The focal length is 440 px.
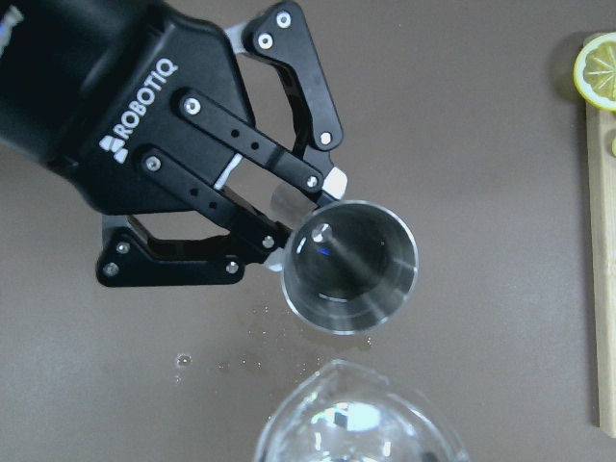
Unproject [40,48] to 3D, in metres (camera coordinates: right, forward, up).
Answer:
(-0.082, 0.136, 0.055)

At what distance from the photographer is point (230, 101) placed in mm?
174

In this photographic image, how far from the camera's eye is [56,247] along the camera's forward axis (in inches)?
15.00

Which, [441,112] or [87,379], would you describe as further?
[87,379]

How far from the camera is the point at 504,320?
0.380 meters

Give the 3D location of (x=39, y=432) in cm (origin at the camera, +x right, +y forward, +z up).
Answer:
(-24.0, 39.4, -18.1)

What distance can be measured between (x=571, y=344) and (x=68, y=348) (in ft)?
1.425

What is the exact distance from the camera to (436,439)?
387mm

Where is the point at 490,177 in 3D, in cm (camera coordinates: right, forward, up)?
(15.1, 37.0, 4.3)

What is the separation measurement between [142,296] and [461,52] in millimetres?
336

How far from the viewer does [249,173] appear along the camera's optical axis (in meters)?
0.373

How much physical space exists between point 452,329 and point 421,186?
126 millimetres

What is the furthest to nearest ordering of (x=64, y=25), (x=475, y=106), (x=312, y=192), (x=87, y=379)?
(x=87, y=379), (x=475, y=106), (x=312, y=192), (x=64, y=25)

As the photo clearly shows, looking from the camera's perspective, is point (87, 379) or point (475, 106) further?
point (87, 379)

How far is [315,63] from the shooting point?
17.7 centimetres

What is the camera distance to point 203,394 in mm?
389

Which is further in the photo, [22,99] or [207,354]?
[207,354]

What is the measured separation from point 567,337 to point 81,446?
1.430ft

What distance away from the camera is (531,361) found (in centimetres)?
38.2

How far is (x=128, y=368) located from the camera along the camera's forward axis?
0.389 m

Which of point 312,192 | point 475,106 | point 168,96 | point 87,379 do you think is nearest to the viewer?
point 168,96

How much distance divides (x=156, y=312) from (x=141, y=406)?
0.086 metres

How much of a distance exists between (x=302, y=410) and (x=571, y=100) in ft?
1.126
